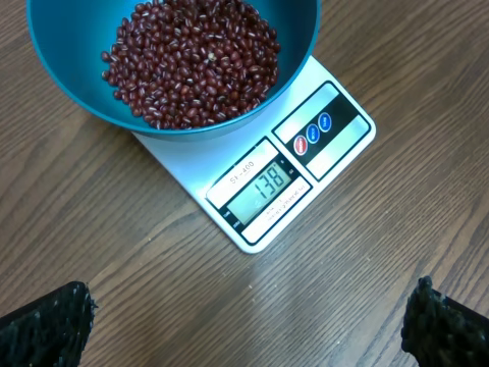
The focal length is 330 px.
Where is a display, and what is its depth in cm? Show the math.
Position in the image: (265, 188)
Endpoints: (236, 216), (282, 170)
Size in the image = sqrt((282 - 236)**2 + (216 - 170)**2) = 65 px
True size ~ 5.2 cm
Distance = focal length * true size / size in the image = 330 * 5.2 / 65 = 26.4 cm
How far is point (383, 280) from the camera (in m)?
0.269
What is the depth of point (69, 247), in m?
0.257
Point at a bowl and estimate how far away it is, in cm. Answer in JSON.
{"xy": [72, 24], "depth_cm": 21.4}
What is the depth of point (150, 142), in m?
0.257
